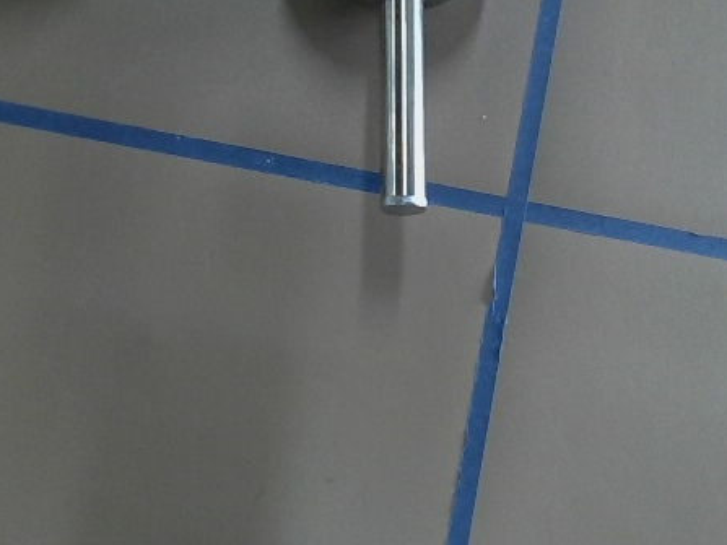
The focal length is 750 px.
> How much distance separates the camera from point 500,275?
352 mm
> Give me the range from the camera to point 192,361.
346 mm
> Estimate the distance between the camera and point 301,441.
346 mm
> What's the depth of point 488,396 in this frame?
349 mm
> What distance separates point 311,64 from point 301,441?
175 mm
> How far into the scene is point 652,277, counting from the camera?
354 mm
